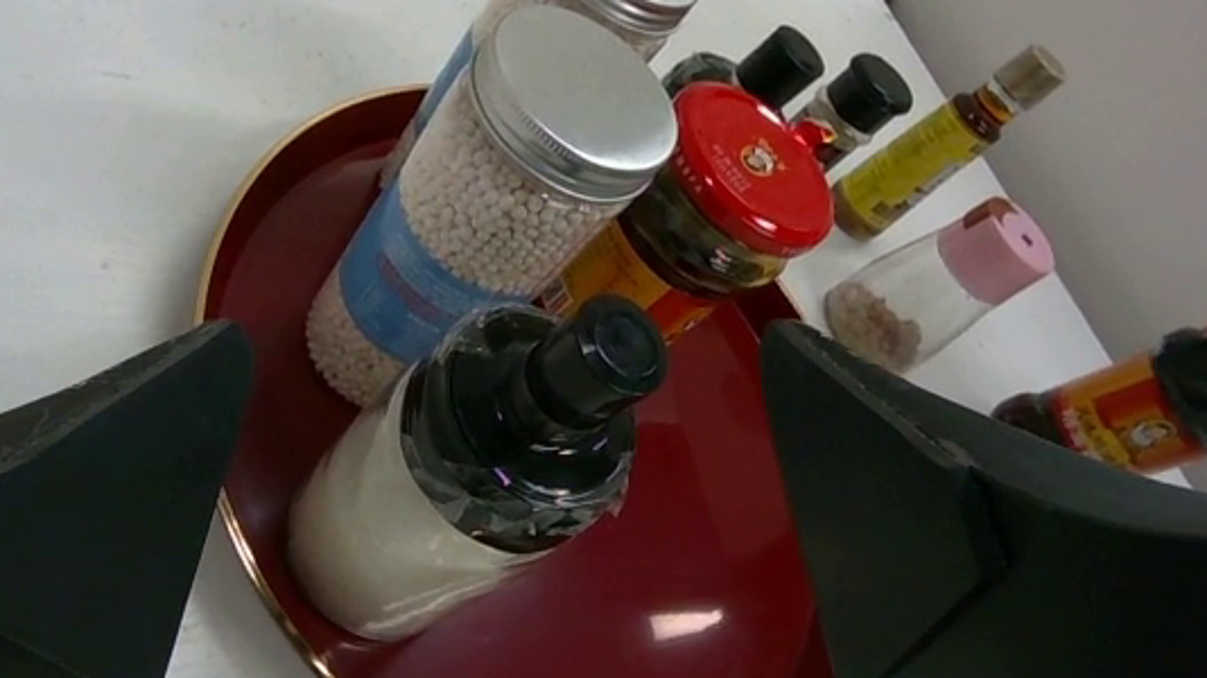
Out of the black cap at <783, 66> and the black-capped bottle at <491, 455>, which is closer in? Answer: The black-capped bottle.
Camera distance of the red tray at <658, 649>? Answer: 32.1 cm.
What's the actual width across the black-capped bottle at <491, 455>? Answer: 5.5 cm.
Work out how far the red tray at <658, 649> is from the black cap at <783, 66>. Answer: 22.0 cm.
